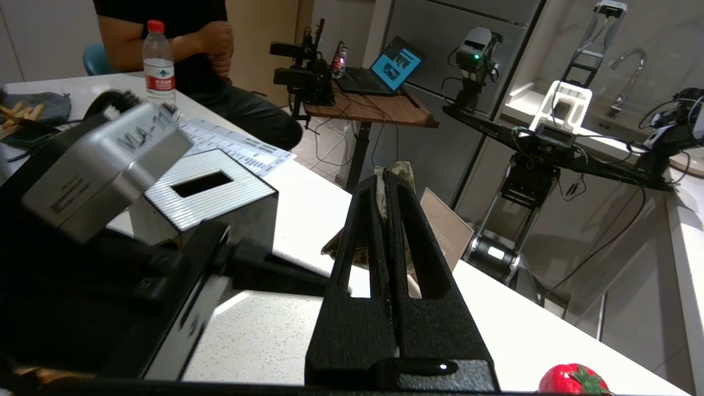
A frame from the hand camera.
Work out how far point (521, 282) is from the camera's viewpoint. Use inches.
60.4 inches

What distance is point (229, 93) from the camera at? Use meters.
1.419 meters

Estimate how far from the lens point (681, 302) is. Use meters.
0.723 meters

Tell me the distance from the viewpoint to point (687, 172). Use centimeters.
122.1 centimeters

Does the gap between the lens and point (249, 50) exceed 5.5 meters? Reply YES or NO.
NO

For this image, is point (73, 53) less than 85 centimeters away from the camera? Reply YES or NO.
NO

